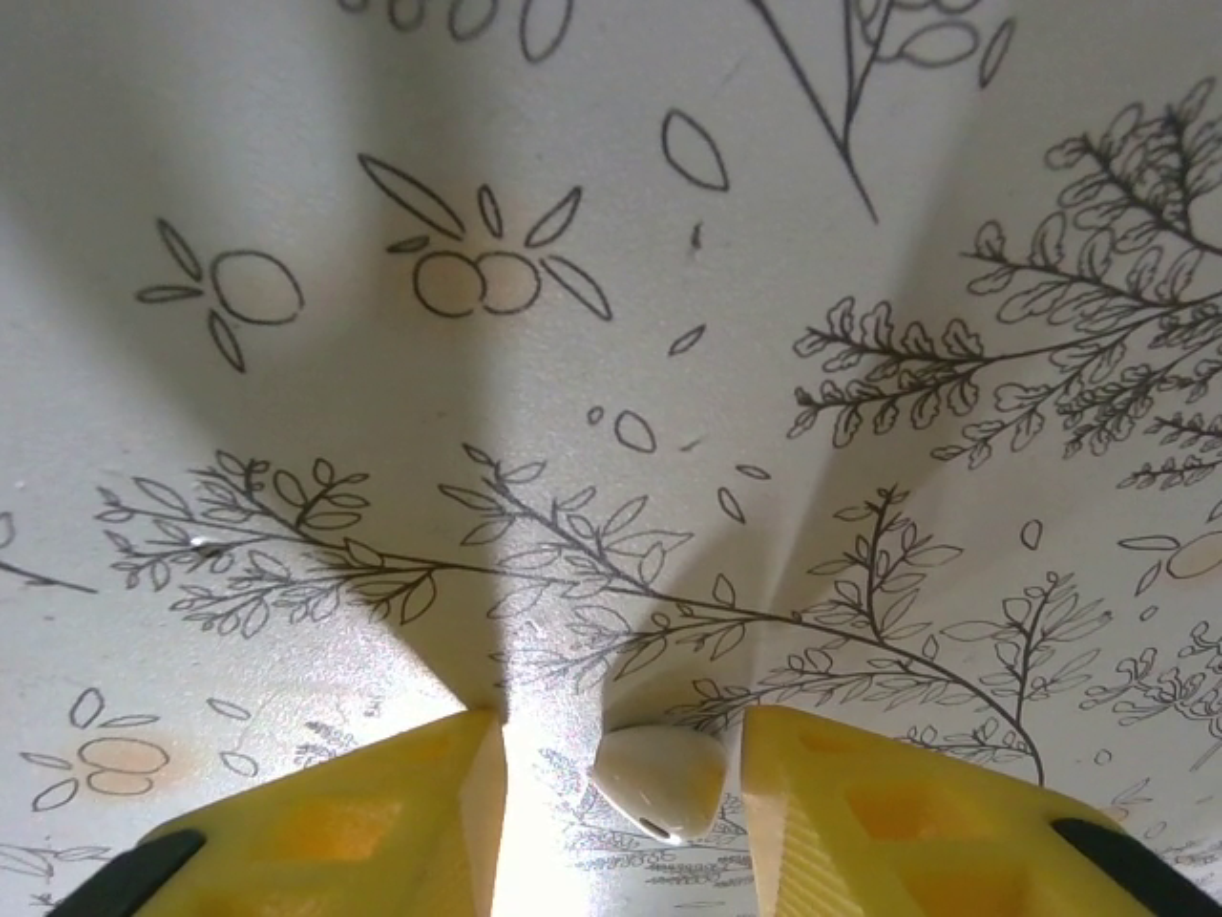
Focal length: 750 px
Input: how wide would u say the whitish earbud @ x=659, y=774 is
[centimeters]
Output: roughly 1.6 centimeters
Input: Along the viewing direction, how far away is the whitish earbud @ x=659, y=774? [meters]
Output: roughly 0.091 meters
